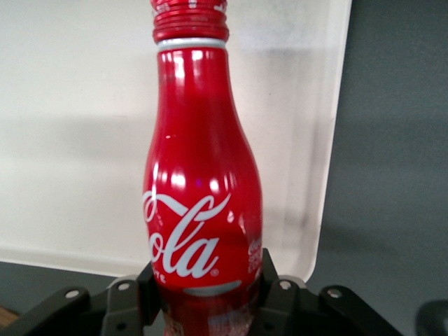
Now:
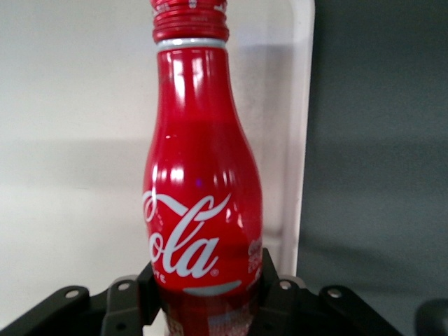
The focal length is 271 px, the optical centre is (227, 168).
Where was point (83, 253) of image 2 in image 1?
[120, 180]
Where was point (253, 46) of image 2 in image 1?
out of view
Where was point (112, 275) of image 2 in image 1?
hidden
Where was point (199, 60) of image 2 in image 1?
moved
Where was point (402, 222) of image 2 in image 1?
[422, 144]
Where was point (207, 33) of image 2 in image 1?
moved
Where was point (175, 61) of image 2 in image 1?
moved
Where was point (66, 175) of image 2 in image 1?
[103, 103]
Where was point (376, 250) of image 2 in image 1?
[396, 171]
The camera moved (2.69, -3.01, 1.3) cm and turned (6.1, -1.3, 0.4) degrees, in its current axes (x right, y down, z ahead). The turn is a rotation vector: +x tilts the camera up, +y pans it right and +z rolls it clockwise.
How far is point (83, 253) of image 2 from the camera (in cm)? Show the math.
Same point in image 1: (120, 180)
Lens distortion: small
Without the rotation = (120, 180) rotated by (-6.1, 1.3, -0.4) degrees = (126, 210)
Disparity in x = 126 - 83 = 43 px
Pixels from centre = 126 - 227 = -101 px
Depth = (focal length × move right - pixels from centre × move ahead) / disparity = (271 × 2.69 - (-101) × 1.3) / 43 = (728.99 - (-131.3)) / 43 = 860.29 / 43 = 20.0 cm
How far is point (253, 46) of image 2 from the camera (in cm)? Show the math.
Same point in image 1: out of view, so can't triangulate
Estimated depth ≈ 15.8 cm
